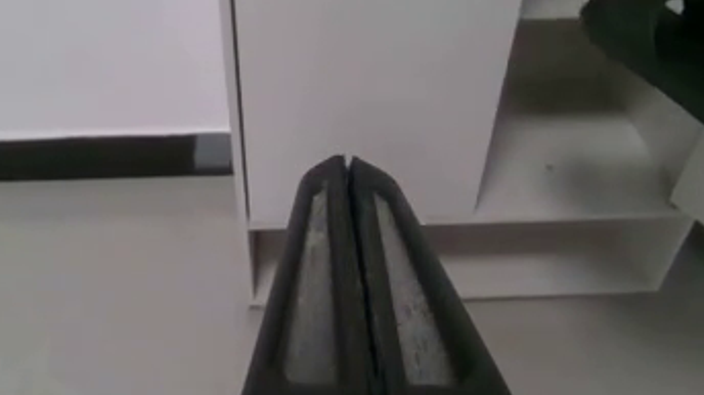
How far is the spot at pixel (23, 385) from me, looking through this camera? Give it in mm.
576 mm.
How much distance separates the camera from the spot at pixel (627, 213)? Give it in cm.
62.9 cm.
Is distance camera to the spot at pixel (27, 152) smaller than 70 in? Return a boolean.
True
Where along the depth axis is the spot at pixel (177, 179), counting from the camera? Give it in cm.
77.8 cm.
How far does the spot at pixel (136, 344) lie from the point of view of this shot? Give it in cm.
61.8 cm.
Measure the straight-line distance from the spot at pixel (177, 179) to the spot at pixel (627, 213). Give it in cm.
48.2 cm.
